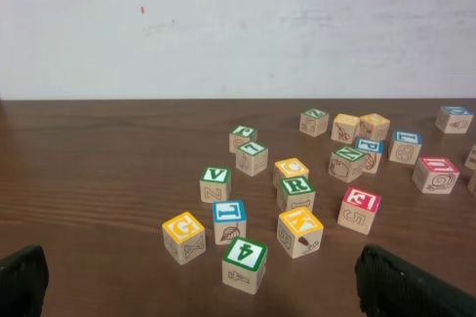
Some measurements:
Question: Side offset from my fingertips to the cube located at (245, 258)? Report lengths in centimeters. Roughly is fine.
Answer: right by 4 cm

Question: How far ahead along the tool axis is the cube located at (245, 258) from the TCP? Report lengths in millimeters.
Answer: 123 mm

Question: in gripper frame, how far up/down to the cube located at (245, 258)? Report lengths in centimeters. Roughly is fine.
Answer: down by 12 cm

